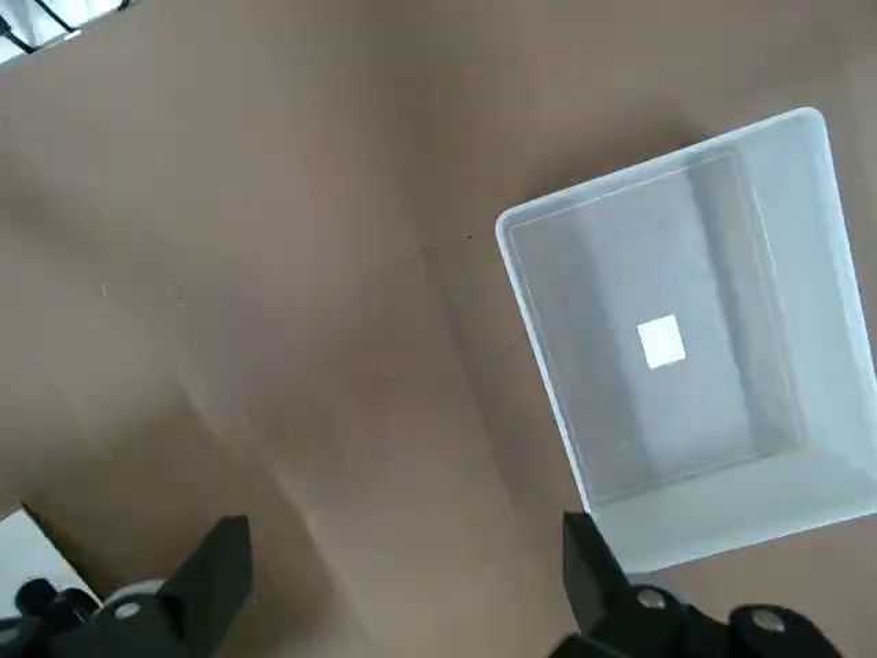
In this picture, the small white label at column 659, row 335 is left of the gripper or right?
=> I'm going with right.
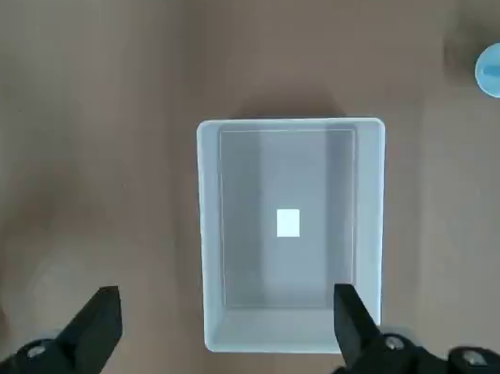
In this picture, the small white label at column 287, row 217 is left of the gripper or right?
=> I'm going with right.
